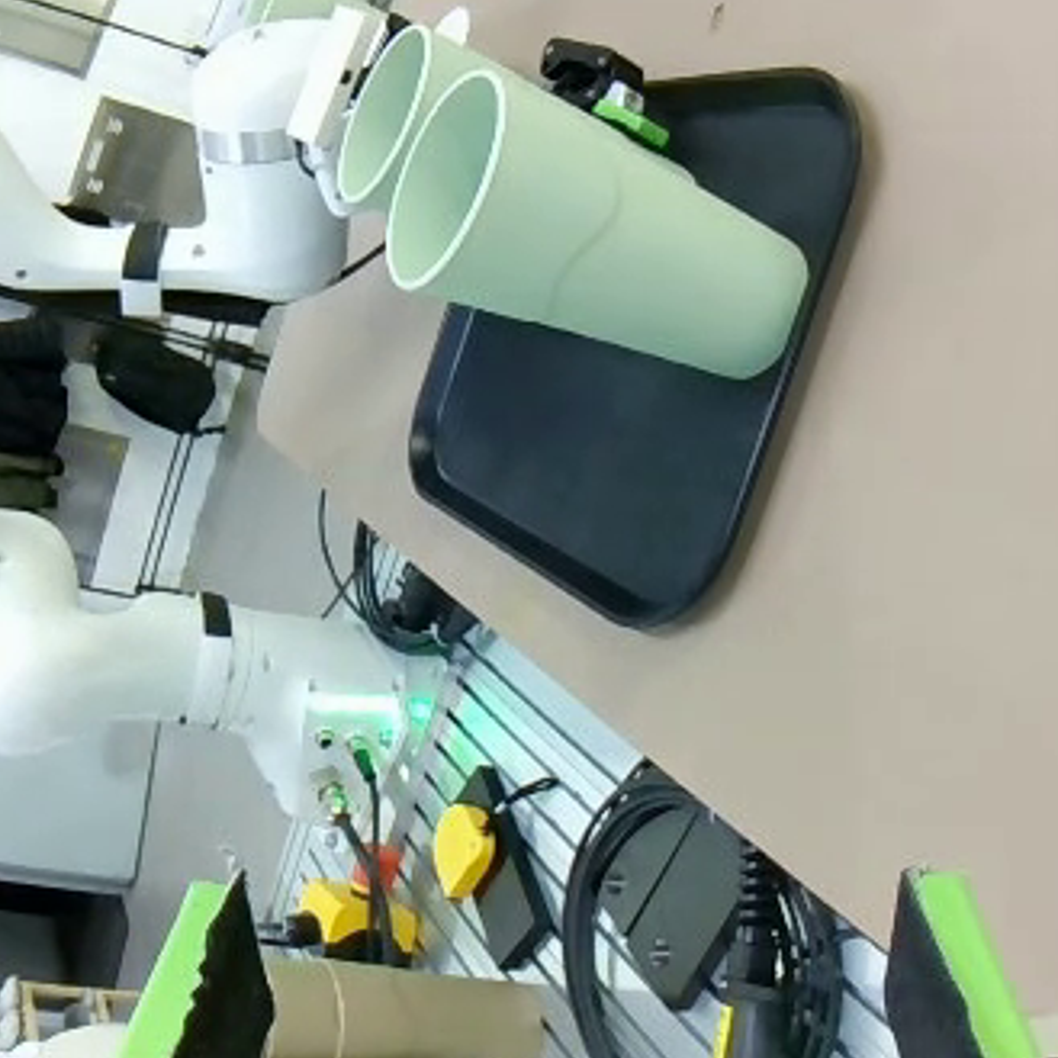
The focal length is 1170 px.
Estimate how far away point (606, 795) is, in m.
0.76
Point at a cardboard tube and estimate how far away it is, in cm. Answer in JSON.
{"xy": [352, 1017], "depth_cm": 69.0}
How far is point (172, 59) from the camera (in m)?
3.80
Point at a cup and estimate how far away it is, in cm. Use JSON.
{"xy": [535, 213], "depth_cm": 39.0}
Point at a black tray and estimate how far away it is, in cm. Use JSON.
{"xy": [599, 461], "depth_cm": 57.9}
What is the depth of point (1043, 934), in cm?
32.2
